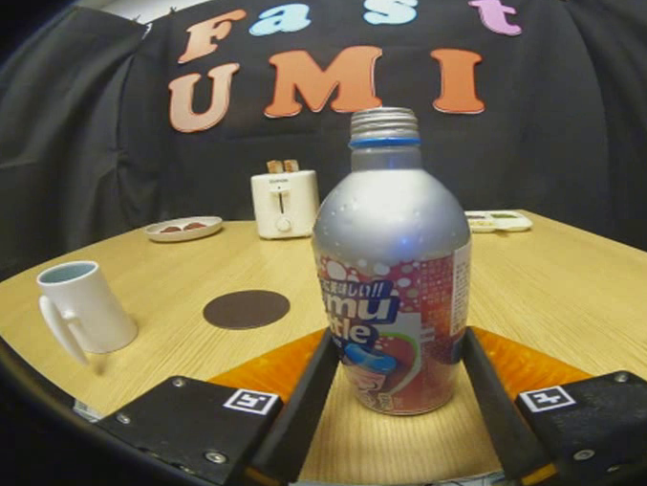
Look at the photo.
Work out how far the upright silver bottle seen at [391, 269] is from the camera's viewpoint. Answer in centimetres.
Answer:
10.4
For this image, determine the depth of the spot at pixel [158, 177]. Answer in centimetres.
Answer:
90.2
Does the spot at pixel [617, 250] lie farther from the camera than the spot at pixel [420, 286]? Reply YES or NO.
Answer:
YES
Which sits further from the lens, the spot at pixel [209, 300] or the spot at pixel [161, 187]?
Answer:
spot at pixel [161, 187]
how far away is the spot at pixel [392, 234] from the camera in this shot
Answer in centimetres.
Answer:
10.2
